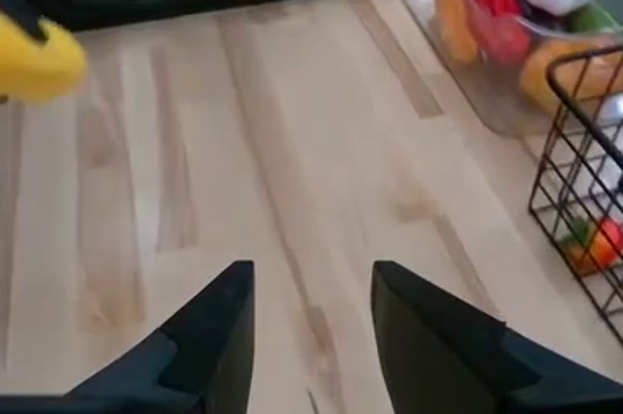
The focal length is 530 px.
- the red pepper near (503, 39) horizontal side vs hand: right
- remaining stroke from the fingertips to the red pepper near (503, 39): 14 inches
